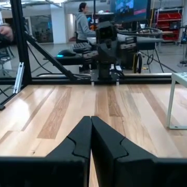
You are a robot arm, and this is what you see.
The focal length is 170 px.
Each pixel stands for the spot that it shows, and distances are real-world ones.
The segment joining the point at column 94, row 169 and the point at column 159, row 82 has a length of 565 millimetres.
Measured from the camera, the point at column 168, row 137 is 398 millimetres away.
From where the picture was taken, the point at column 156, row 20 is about 4648 millimetres away.
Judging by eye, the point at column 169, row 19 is 4646 millimetres from the camera.
